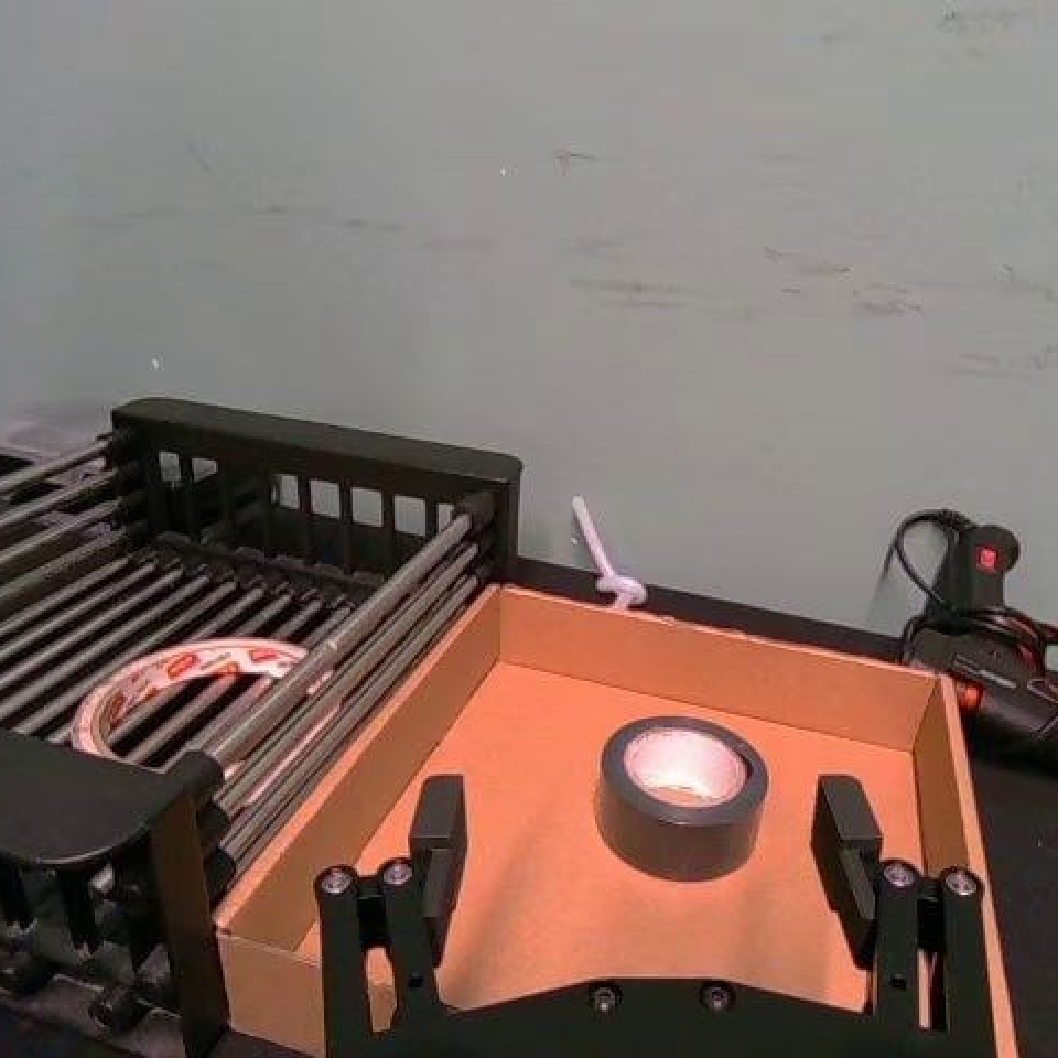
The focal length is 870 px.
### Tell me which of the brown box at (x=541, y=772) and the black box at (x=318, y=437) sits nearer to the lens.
Pretty sure it's the brown box.

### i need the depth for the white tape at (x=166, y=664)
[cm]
The camera is 34.5 cm from the white tape at (x=166, y=664).

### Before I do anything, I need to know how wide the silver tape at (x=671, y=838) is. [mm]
About 54 mm across.

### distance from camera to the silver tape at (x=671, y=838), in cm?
28.2 cm from the camera.

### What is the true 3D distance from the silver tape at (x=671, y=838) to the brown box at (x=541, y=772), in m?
Straight line: 0.073 m.

